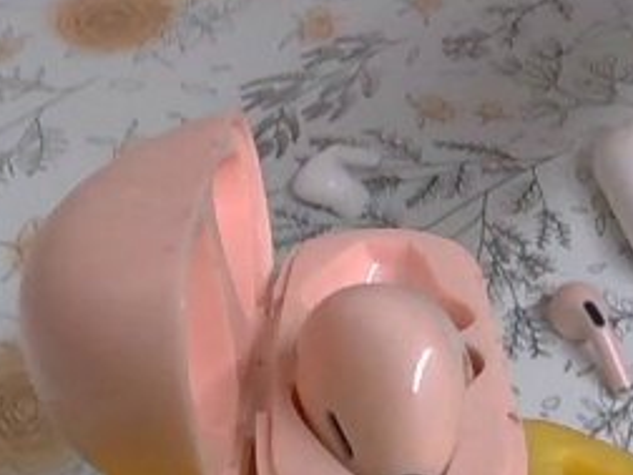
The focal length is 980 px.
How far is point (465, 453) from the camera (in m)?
0.07
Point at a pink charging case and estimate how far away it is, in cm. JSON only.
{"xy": [156, 317], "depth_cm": 6.3}
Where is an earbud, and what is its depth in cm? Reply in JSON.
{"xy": [380, 355], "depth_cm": 6.9}
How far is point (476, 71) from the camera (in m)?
0.35
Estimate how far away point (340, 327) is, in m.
0.07
